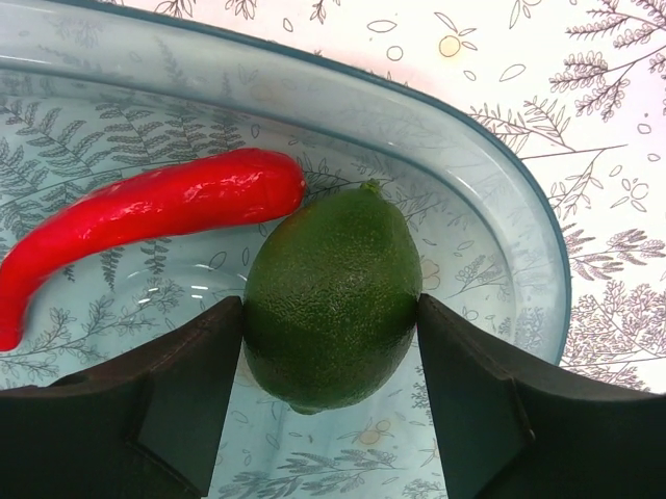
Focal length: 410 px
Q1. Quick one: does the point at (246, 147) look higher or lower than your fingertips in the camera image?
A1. The point at (246, 147) is higher in the camera image.

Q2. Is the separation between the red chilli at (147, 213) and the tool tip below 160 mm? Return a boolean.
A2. true

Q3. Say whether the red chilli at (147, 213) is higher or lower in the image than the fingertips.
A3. The red chilli at (147, 213) is higher in the image.

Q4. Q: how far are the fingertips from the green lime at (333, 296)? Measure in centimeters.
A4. That's about 2.4 cm.

